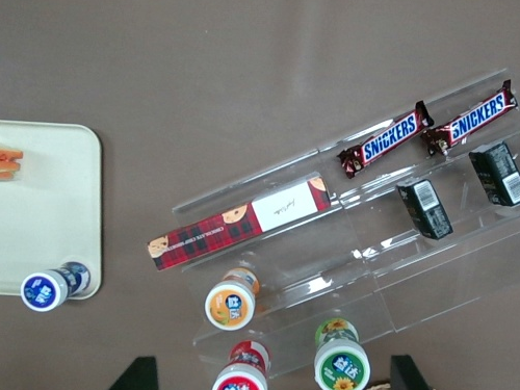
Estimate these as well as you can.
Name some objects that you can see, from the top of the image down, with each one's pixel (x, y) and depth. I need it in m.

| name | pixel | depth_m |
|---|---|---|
| chocolate candy bar | [441, 138] | 0.545 |
| chocolate candy bar | [353, 159] | 0.549 |
| small black box | [419, 198] | 0.456 |
| red plaid cookie box | [289, 203] | 0.493 |

